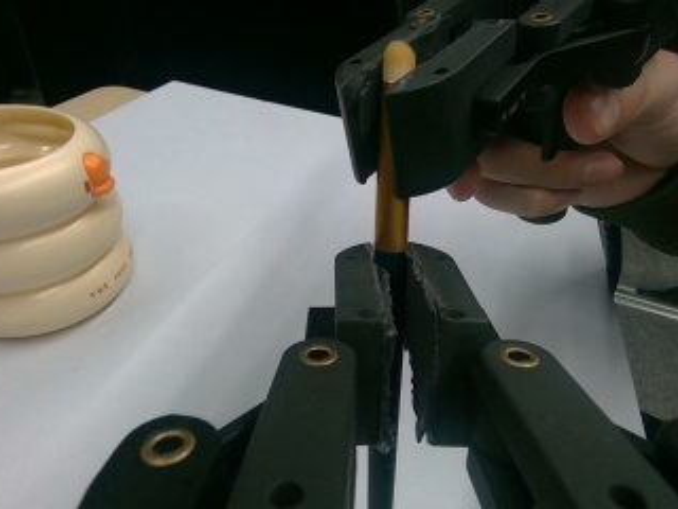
Work out how far pixel x=18, y=452 is from the camera's viewpoint. [inches]
around 8.3 inches

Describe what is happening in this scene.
Two black grippers are holding the same thin, upright stick, with a person's hand working the upper gripper. They are above a white surface. A cream-colored ringed container with an orange beak-like piece stands on the left.

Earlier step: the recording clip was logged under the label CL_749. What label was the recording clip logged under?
CL_749

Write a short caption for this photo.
Two black grippers holding one stick

How far into the scene is pixel x=543, y=109, counting from the camera, in inches?
around 5.2 inches

